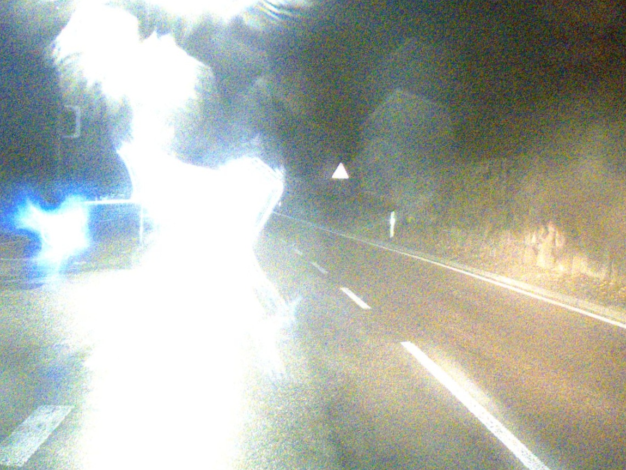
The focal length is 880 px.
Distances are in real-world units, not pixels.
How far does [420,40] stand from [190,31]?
610 inches

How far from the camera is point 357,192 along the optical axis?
45.3 meters

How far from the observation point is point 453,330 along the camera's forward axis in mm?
10636

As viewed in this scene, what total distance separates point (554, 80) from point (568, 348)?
67.7 feet

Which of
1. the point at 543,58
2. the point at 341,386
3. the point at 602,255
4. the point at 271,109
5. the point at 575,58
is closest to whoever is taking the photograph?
the point at 341,386

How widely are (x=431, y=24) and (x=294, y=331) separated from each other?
31.2 metres

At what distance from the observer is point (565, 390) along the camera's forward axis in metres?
7.36

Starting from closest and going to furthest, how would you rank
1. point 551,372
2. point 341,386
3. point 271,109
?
point 341,386 < point 551,372 < point 271,109

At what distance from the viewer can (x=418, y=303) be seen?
44.4 feet

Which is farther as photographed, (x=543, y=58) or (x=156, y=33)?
(x=543, y=58)

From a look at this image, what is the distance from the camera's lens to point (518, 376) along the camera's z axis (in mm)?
7882

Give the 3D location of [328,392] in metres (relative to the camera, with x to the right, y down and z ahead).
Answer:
(0.13, 1.26, 7.44)

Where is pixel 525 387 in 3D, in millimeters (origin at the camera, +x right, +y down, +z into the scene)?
(1792, 1224, 7502)

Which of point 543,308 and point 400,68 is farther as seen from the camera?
point 400,68

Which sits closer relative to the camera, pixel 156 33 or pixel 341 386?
pixel 341 386

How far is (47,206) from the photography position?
18.5 metres

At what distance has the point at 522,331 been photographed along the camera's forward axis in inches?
411

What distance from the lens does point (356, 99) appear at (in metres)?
44.9

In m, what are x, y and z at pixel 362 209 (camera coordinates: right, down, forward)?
(2.54, -1.23, 45.31)

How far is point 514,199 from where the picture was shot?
20579 mm

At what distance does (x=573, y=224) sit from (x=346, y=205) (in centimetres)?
2871

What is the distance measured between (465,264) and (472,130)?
17449 mm

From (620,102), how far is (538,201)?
713cm
